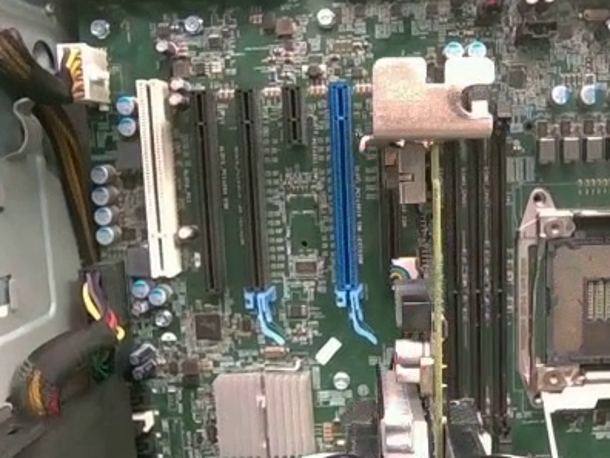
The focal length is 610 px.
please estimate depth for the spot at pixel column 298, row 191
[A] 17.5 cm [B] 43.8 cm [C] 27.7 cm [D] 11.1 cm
[C]
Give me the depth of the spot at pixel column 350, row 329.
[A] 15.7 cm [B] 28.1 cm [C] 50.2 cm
[B]
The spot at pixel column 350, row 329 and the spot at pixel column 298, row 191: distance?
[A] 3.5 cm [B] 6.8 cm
[B]
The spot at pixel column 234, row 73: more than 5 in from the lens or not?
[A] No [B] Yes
[B]
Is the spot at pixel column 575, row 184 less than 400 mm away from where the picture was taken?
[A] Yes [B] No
[A]
